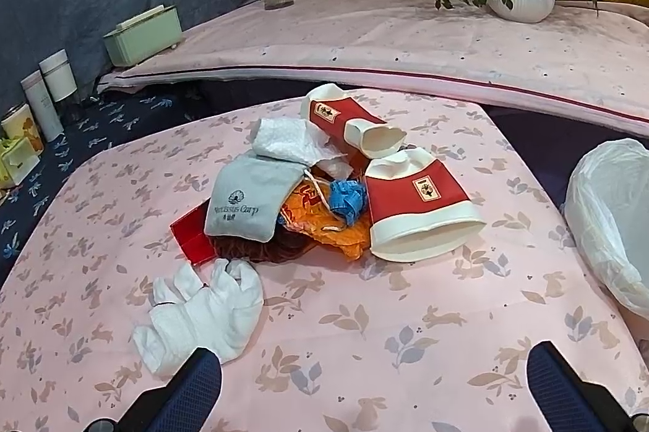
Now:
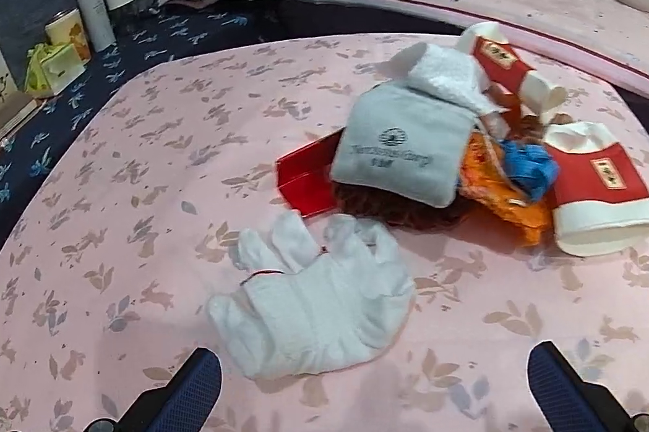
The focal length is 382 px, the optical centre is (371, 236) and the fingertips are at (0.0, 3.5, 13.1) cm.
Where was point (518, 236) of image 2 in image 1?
[344, 254]
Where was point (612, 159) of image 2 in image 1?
[431, 176]
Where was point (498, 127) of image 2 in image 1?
[339, 171]
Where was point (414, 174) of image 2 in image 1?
[247, 221]
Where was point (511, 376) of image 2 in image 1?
[341, 361]
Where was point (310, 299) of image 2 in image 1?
[193, 319]
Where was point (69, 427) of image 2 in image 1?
out of view
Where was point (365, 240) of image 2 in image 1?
[234, 275]
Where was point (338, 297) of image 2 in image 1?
[213, 316]
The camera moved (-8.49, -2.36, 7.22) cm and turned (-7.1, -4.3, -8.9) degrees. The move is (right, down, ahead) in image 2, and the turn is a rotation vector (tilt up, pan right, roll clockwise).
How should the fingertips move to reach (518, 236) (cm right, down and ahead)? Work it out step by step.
Match in image 1: (344, 254)
Lens distortion: small
With the camera's turn undone = (344, 254) rotated by (7.1, 4.3, 8.9) degrees = (374, 205)
Parallax in x = 374 - 518 = -144 px
Pixels from centre = 374 - 371 = 3 px
Depth = (focal length * move right - pixels from centre * move ahead) / parallax = (382 * (-8.49) - 3 * 7.22) / (-144) = (-3243.18 - 21.66) / (-144) = -3264.84 / (-144) = 22.7 cm
Right of the camera ≈ 9.2 cm
Down from the camera ≈ 0.0 cm
From the fingertips = (right, down, depth) - fingertips = (9.2, 0.0, 22.7) - (0.0, 3.5, 13.1) = (9.2, -3.5, 9.6) cm
Would the fingertips close on that exact spot? no
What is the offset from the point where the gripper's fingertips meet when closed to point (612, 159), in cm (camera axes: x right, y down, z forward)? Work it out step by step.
Match in image 1: (431, 176)
Lens distortion: too large to triangulate
Depth by eye ≈ 22.3 cm
Right of the camera ≈ 16.8 cm
Down from the camera ≈ -5.3 cm
From the fingertips = (right, down, depth) - fingertips = (16.8, -5.3, 22.3) - (0.0, 3.5, 13.1) = (16.8, -8.8, 9.2) cm
Would the fingertips close on that exact spot? no
